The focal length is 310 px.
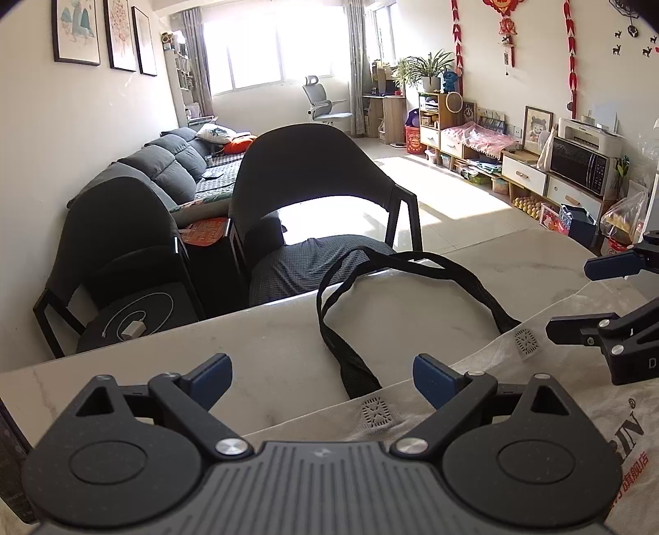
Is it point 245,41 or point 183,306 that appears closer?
point 183,306

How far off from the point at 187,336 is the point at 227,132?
3.21 metres

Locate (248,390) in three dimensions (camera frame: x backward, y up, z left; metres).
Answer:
(-0.242, -0.089, 0.062)

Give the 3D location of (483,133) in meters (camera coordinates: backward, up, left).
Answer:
(-2.295, 1.399, -1.487)

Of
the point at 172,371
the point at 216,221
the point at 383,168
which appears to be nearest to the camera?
the point at 172,371

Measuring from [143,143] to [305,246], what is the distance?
183.9cm

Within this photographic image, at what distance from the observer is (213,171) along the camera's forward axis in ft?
7.60

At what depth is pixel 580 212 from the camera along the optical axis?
135.4 centimetres

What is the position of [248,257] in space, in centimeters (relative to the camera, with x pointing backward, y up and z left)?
(-98.0, 9.0, 23.9)

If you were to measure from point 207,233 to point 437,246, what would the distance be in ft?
4.41

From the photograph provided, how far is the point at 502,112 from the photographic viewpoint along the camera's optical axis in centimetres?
210.4

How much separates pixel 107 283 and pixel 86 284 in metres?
0.11

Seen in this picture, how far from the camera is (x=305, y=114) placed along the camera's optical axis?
4209 millimetres

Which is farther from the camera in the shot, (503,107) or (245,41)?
(245,41)

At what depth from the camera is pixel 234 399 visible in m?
0.23

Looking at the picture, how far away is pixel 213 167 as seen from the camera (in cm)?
242.8

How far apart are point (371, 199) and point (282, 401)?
85.1cm

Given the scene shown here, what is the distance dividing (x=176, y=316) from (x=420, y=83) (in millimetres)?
3415

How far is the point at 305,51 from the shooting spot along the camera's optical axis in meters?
3.69

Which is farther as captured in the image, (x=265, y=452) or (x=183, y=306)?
(x=183, y=306)

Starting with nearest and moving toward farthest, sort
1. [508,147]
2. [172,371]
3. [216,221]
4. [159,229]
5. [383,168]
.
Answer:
1. [172,371]
2. [159,229]
3. [216,221]
4. [508,147]
5. [383,168]

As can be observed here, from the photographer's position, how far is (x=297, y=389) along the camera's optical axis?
0.783 feet

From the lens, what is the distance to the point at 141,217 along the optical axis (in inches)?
32.07
